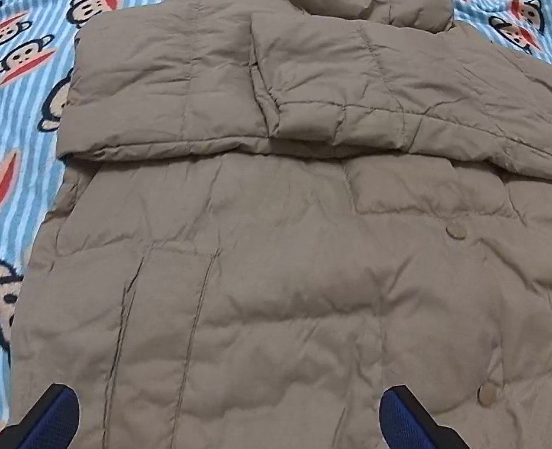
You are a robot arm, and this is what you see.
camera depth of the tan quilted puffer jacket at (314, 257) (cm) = 19
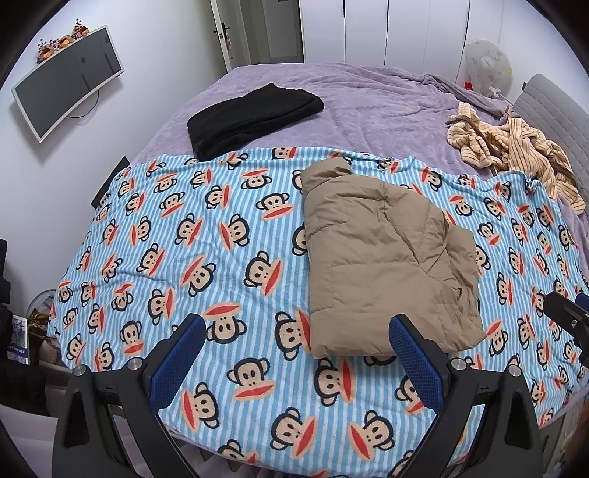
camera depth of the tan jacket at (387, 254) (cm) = 31
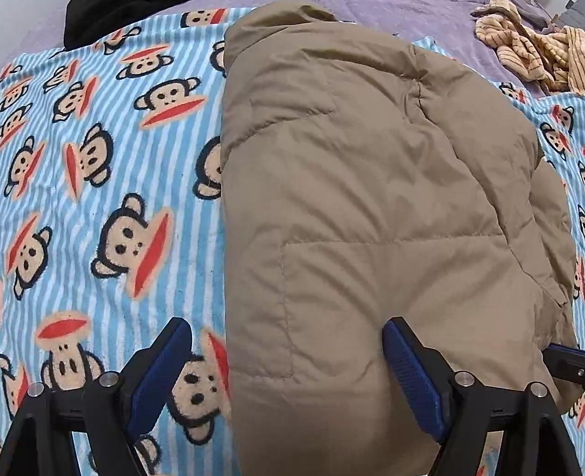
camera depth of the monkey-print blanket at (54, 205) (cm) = 21
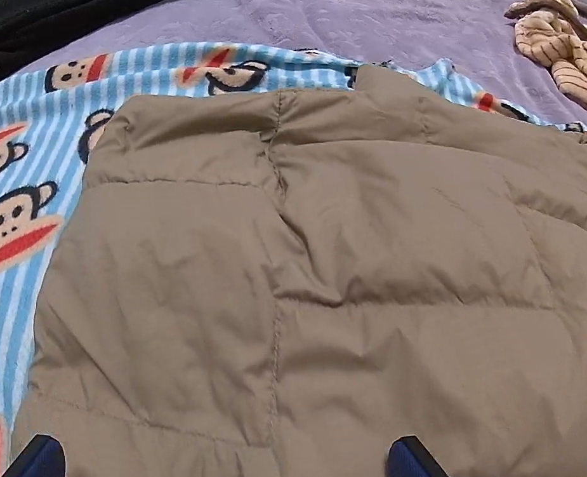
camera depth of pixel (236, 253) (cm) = 17
